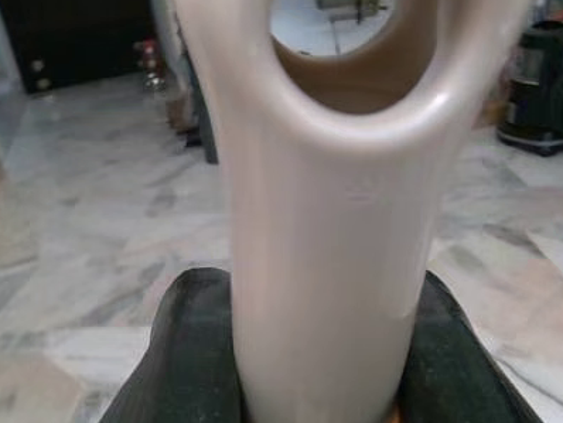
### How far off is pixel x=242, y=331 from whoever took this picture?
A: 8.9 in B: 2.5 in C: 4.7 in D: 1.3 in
B

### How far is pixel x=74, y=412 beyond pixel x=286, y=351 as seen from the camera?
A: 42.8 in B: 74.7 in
A

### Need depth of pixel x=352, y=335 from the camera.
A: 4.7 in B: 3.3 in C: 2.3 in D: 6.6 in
C

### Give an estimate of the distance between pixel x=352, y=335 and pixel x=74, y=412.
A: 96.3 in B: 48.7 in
B

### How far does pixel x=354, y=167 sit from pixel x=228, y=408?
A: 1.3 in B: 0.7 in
A

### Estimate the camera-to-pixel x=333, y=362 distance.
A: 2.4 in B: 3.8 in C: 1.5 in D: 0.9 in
A

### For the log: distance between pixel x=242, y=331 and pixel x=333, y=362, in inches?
0.4 in

